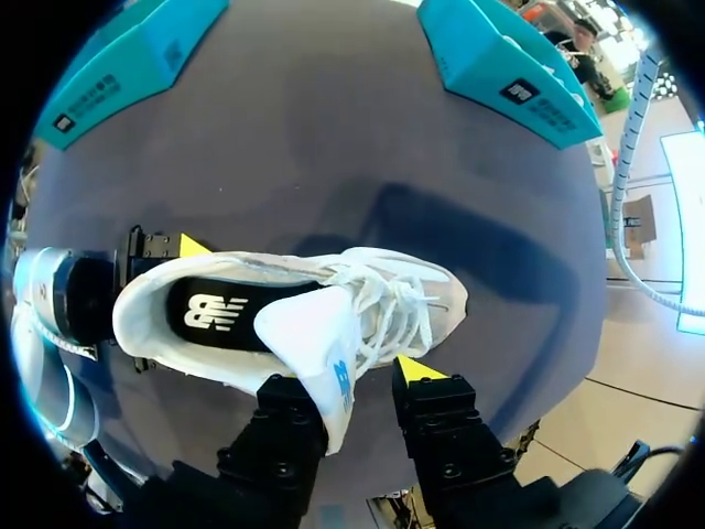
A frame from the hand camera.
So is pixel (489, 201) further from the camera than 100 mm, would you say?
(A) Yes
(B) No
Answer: (A) Yes
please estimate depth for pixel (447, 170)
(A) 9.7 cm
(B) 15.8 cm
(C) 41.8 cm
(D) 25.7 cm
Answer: (D) 25.7 cm
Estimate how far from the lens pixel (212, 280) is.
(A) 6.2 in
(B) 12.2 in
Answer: (A) 6.2 in
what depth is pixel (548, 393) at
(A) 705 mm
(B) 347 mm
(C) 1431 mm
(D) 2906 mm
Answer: (B) 347 mm
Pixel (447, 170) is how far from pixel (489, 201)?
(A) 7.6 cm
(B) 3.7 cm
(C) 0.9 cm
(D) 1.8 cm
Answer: (A) 7.6 cm
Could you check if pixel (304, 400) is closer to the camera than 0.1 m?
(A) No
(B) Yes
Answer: (B) Yes
